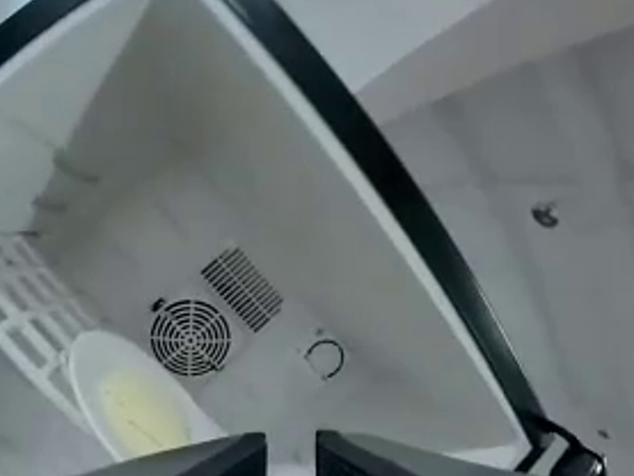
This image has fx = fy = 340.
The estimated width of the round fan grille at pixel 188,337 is 84 mm.
